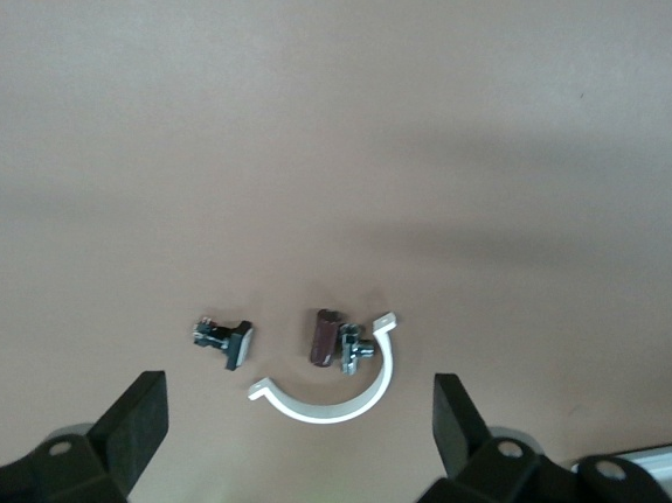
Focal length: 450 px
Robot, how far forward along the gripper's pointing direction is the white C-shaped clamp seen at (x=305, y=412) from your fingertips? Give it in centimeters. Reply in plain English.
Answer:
The fingertips would come level with the white C-shaped clamp seen at (x=305, y=412) after a forward move of 37.4 centimetres.
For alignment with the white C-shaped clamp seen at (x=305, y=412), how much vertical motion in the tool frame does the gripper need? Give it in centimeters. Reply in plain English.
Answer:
The TCP, moving up or down in the tool frame to center on the white C-shaped clamp seen at (x=305, y=412), needs to go 19.8 centimetres down.
